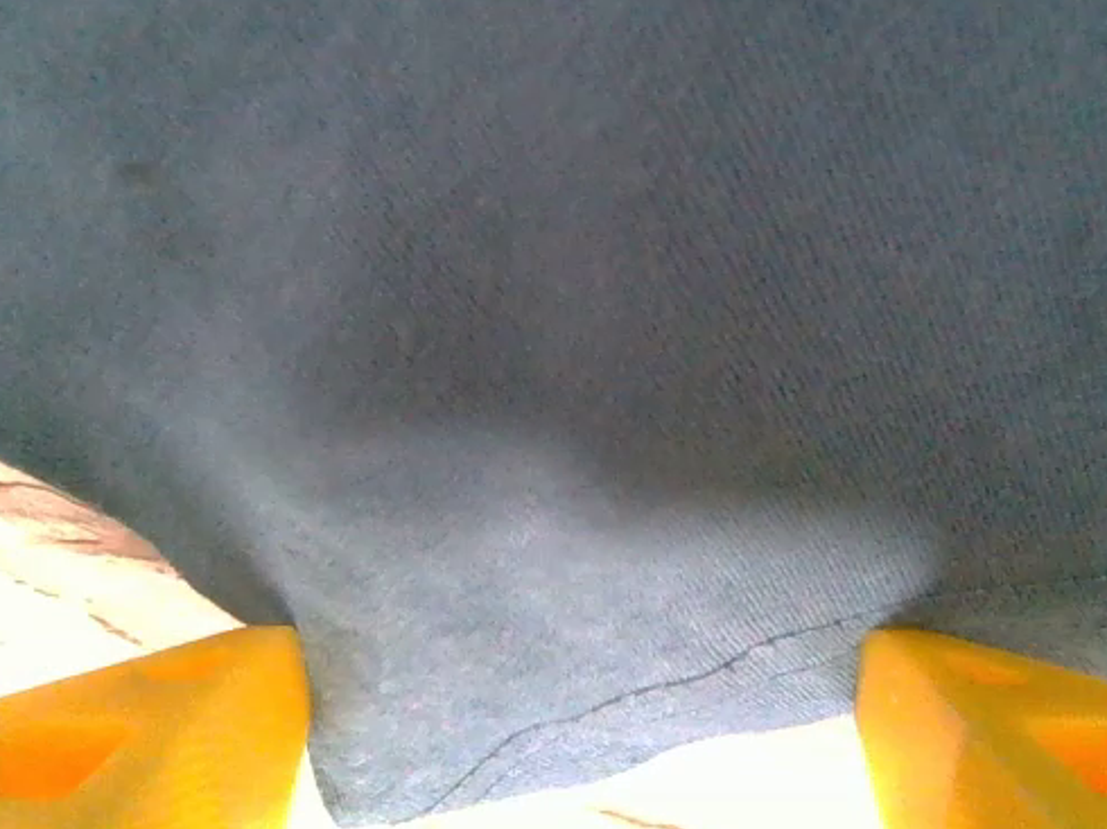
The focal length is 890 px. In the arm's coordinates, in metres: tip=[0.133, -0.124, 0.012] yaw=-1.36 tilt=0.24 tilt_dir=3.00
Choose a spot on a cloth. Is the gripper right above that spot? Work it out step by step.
Cloth: pixel (620, 251)
Spot straight below the gripper: (584, 649)
Gap right in the image ≈ 0.002 m
Gap up in the image ≈ 0.049 m
Image right, in the arm's axes = (cos(yaw), sin(yaw)) = (cos(-1.36), sin(-1.36)) = (0.209, -0.978)
Image up, in the arm's axes = (-sin(yaw), cos(yaw)) = (0.978, 0.209)
Move = gap right × image right + gap up × image up = 0.002 × (0.209, -0.978) + 0.049 × (0.978, 0.209) = (0.048, 0.008) m
Target = tip + move = (0.133, -0.124) + (0.048, 0.008) = (0.181, -0.116) m
Length of the move = √(0.048² + 0.008²) = 0.049 m
Lined up (within 0.02 m)? 0.049 ≥ 0.02, so no
